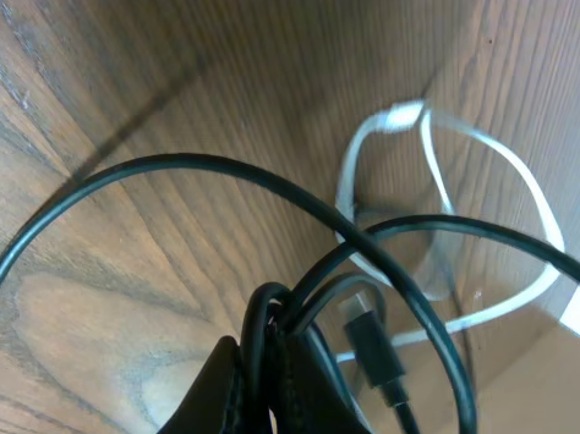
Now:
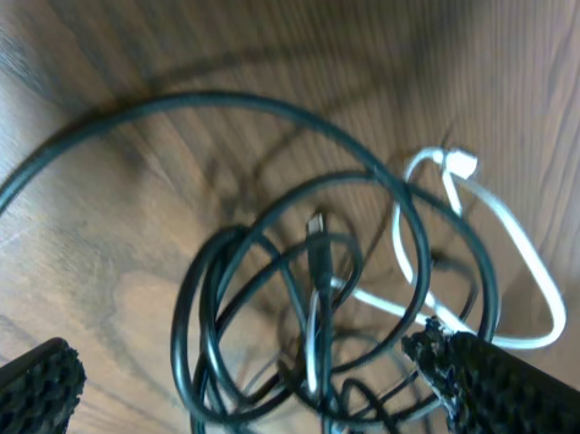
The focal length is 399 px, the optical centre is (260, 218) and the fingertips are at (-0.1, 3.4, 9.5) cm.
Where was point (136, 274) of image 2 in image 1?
[40, 276]
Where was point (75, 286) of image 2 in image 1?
out of view
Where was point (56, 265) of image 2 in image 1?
out of view
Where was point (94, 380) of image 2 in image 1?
out of view
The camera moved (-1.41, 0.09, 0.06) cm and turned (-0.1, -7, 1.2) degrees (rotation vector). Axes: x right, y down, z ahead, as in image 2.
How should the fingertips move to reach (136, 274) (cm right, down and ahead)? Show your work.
Same point in image 1: (40, 276)
Lens distortion: small
Without the rotation = (40, 276) rotated by (0.1, 7, -1.2) degrees = (101, 276)
Disparity in x = 101 - 136 = -35 px
Pixels from centre = 101 - 260 = -159 px
Depth = (focal length * move right - pixels from centre * move ahead) / disparity = (399 * (-1.41) - (-159) * 0.06) / (-35) = (-562.59 - (-9.54)) / (-35) = -553.05 / (-35) = 15.8 cm
Right of the camera = (x - centre x) * depth / focal length = (136 - 260) * 15.8 / 399 = -4.9 cm
Down from the camera = (y - centre y) * depth / focal length = (274 - 218) * 15.8 / 399 = 2.2 cm
From the fingertips = (right, down, depth) - fingertips = (-4.9, 2.2, 15.8) - (-0.1, 3.4, 9.5) = (-4.8, -1.2, 6.3) cm
Is that point where the fingertips would close? no
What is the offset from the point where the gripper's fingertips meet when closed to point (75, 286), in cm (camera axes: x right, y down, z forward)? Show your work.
Same point in image 1: out of view, so can't triangulate
Estimated depth ≈ 14.3 cm
Right of the camera = (x - centre x) * depth / focal length = (75 - 260) * 14.3 / 399 = -6.6 cm
Down from the camera = (y - centre y) * depth / focal length = (286 - 218) * 14.3 / 399 = 2.4 cm
From the fingertips = (right, down, depth) - fingertips = (-6.6, 2.4, 14.3) - (-0.1, 3.4, 9.5) = (-6.5, -1.0, 4.8) cm
Is that point where the fingertips would close? no
